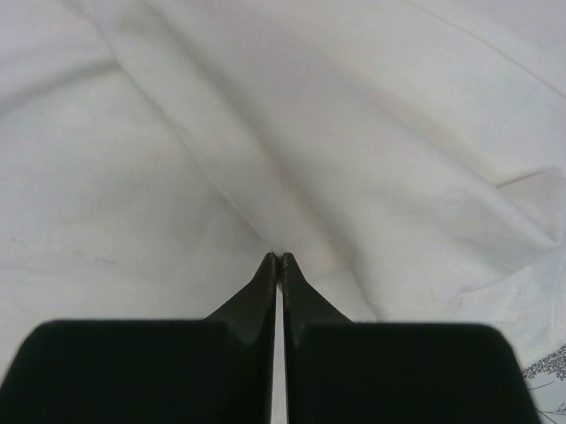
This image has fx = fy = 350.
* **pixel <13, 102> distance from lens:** 147 millimetres.
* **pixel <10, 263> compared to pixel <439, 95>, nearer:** Pixel <439, 95>.
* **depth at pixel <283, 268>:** 123 millimetres.
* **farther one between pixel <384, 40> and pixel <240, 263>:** Pixel <240, 263>.
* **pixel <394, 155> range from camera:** 149 millimetres.
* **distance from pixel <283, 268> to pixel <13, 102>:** 136 millimetres.
